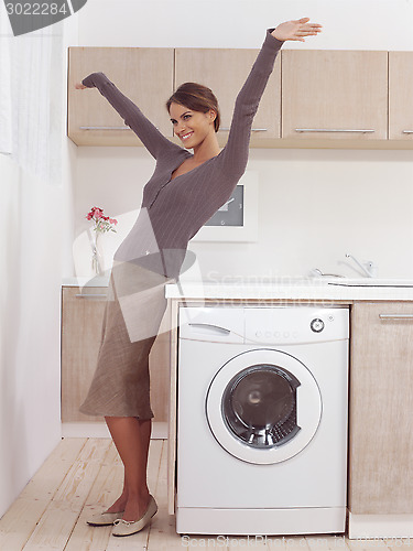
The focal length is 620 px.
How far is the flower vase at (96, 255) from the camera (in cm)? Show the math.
Opposite edges: (95, 229), (97, 276)
Real size ≈ 25.8 cm
Size in pixels = sqrt((97 - 95)^2 + (276 - 229)^2) = 47 px
Distance from the camera = focal length * real size / size in pixels = 620 * 25.8 / 47 = 340.3 cm
